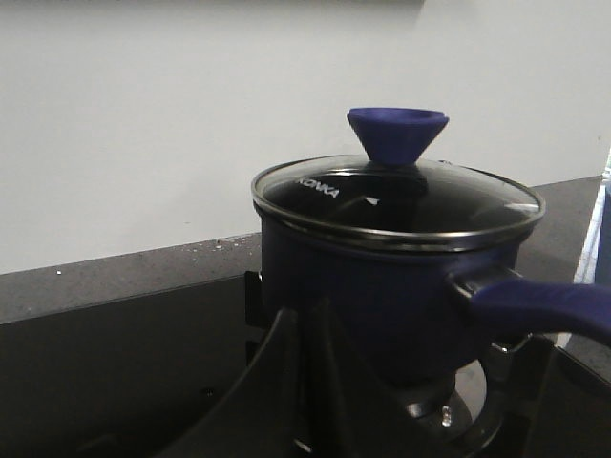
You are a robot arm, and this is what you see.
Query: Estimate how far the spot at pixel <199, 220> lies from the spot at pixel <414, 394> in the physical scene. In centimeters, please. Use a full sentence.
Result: The segment joining the spot at pixel <414, 394> and the spot at pixel <199, 220> has a length of 32 centimeters.
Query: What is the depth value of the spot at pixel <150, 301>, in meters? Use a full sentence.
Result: From the lens, the spot at pixel <150, 301> is about 0.42 meters away.
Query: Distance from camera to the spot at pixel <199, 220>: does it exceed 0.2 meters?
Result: yep
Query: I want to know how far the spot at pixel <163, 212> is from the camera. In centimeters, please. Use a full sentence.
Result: The spot at pixel <163, 212> has a depth from the camera of 51 centimeters.
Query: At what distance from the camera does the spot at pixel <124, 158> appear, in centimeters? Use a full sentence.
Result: Along the camera's viewing axis, the spot at pixel <124, 158> is 47 centimeters out.
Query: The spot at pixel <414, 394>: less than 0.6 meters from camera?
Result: yep
